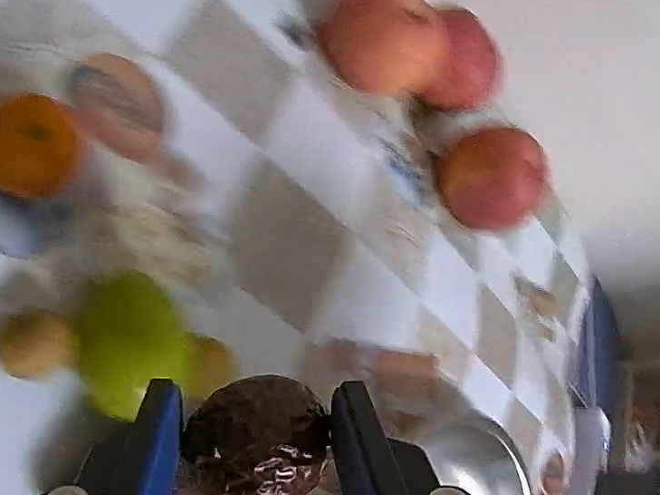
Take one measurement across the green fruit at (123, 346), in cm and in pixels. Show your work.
Real span ≈ 3.8 cm
Edge pixels: (78, 366), (181, 321)
Apparent span = √((181 − 78)² + (366 − 321)²) = 112 px
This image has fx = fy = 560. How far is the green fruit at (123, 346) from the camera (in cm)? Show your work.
Depth = focal length × real span / apparent span = 560 × 3.8 / 112 = 19.0 cm
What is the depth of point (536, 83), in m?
0.447
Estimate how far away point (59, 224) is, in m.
0.201
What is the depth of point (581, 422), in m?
0.480
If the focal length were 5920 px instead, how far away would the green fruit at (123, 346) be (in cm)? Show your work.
Depth = focal length × real span / apparent span = 5920 × 3.8 / 112 = 200.9 cm
